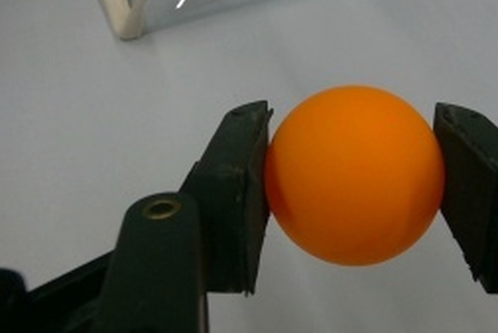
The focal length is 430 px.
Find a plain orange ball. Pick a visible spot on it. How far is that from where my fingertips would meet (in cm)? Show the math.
Where the fingertips would meet: pixel (349, 136), depth ≈ 11.2 cm
Plain orange ball: pixel (353, 160), depth ≈ 8.0 cm
Ahead = object depth - fingertip depth = 8.0 - 11.2 = -3.2 cm
Right of the fingertips ≈ -0.2 cm
Down from the fingertips ≈ 0.3 cm
Straight-line distance = √(ahead² + right² + down²) = √((-3.2)² + (-0.2)² + 0.3²) = 3.2 cm
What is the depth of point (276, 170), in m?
0.086
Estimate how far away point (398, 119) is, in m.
0.085
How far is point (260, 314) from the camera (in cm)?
15.0
